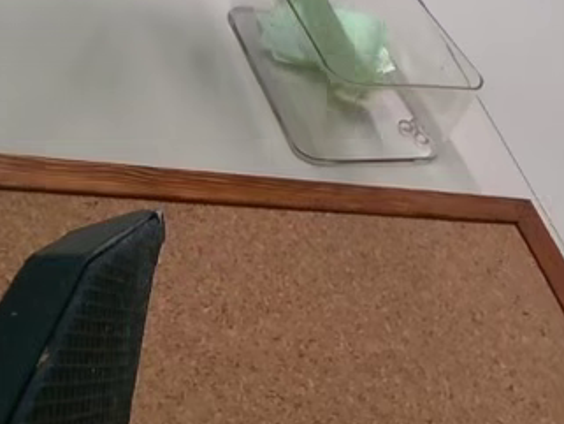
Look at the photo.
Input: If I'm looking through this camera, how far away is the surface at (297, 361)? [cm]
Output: 25.8 cm
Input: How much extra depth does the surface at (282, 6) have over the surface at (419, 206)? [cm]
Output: 8.9 cm
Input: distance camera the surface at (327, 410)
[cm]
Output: 24.8 cm
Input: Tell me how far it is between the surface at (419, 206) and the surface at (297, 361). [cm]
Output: 11.8 cm
